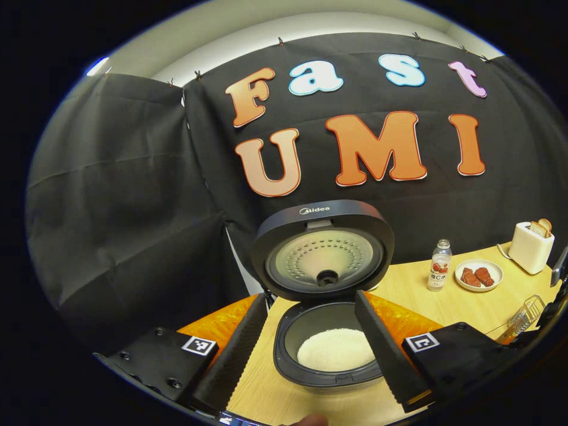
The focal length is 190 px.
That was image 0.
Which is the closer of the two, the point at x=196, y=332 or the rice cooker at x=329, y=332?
The point at x=196, y=332.
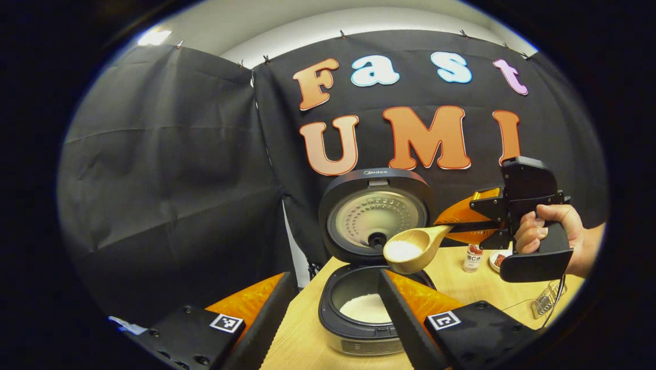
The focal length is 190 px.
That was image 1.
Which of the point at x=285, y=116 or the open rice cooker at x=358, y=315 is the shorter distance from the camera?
The open rice cooker at x=358, y=315.
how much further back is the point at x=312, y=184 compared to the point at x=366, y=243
Approximately 625 millimeters.
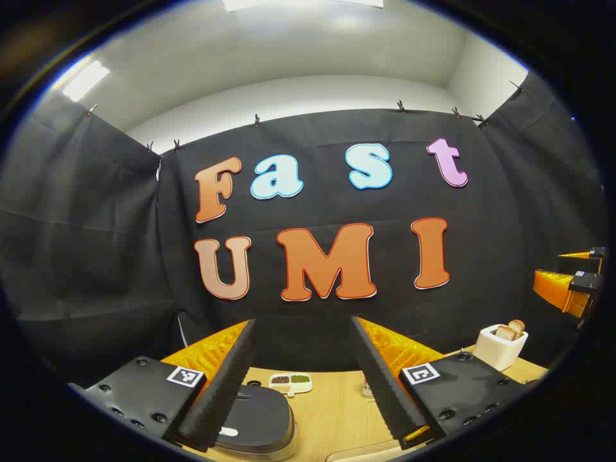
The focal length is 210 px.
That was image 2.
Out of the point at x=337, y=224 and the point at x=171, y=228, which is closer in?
The point at x=337, y=224.
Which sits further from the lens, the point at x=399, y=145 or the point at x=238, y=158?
The point at x=238, y=158.
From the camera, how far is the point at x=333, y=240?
Approximately 751 millimeters.
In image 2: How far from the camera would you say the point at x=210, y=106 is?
Approximately 1156 millimeters.
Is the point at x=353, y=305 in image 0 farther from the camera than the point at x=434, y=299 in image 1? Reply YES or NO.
YES.
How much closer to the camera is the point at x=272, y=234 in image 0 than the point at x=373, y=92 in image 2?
772 millimeters.
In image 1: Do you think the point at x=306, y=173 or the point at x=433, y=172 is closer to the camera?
The point at x=433, y=172.
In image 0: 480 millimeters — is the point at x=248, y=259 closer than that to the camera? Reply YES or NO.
NO.
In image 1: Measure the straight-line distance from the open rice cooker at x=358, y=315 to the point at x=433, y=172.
Approximately 648 millimeters.
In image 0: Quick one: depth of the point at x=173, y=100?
Approximately 763 millimeters.
